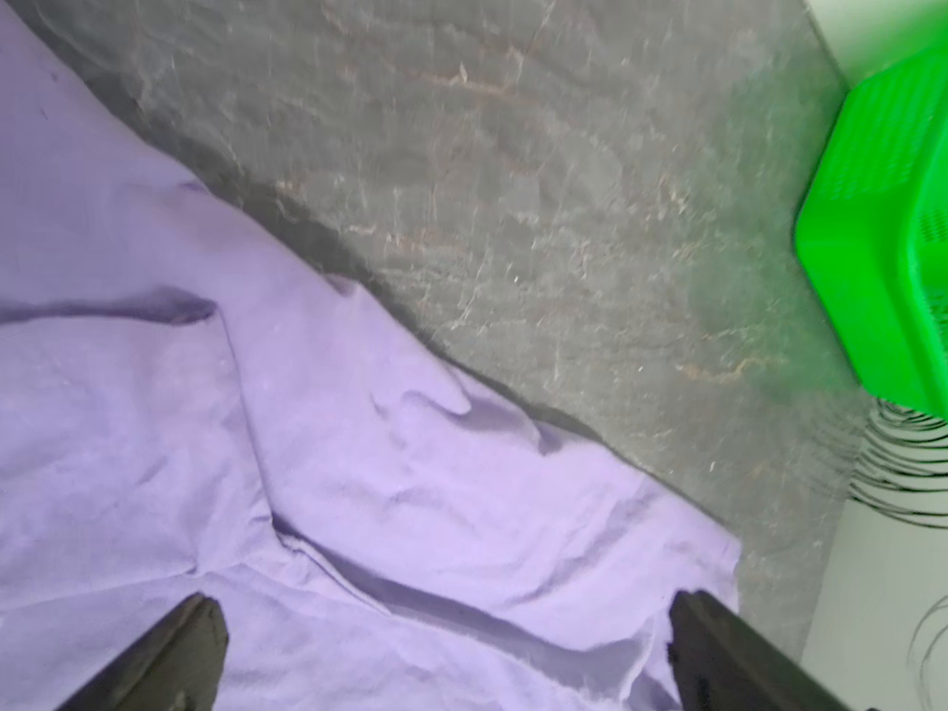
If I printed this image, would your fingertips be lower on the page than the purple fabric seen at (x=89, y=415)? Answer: Yes.
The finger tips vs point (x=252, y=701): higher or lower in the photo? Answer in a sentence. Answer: In the photo, the finger tips appear higher than point (x=252, y=701).
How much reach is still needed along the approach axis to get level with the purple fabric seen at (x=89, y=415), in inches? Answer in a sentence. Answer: The forward offset of the purple fabric seen at (x=89, y=415) from the gripper's fingertips along the gripper's axis is 2.7 inches.
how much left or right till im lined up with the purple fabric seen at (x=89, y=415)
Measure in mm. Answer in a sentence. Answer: The lateral shift required before the jaws line up with the purple fabric seen at (x=89, y=415) is 117 millimeters to the left.
